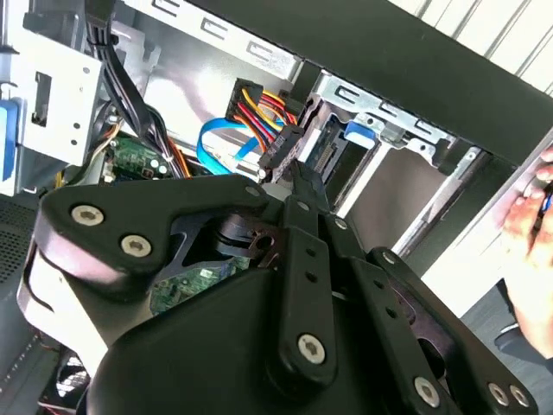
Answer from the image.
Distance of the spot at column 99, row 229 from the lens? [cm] The spot at column 99, row 229 sits about 7.2 centimetres away.
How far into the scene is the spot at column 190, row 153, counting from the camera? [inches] Depth: 13.6 inches.
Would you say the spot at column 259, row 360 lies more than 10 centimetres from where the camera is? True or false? false
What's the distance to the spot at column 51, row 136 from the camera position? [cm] Its depth is about 18.0 centimetres.
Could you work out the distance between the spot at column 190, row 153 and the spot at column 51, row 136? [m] Roughly 0.169 metres in a straight line.
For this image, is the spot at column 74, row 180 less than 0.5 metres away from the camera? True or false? true
